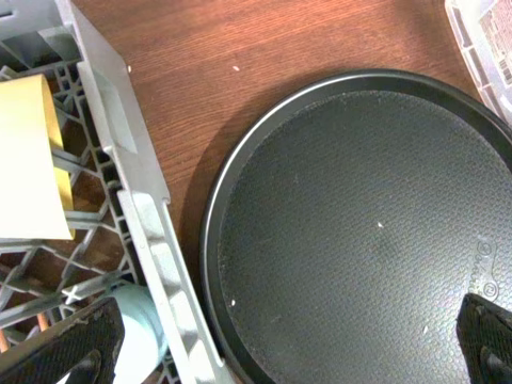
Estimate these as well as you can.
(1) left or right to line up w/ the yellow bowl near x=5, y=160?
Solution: left
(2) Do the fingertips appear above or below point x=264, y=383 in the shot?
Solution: above
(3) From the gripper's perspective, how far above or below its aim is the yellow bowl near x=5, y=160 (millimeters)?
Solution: up: 2
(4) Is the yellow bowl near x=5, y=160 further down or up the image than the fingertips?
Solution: up
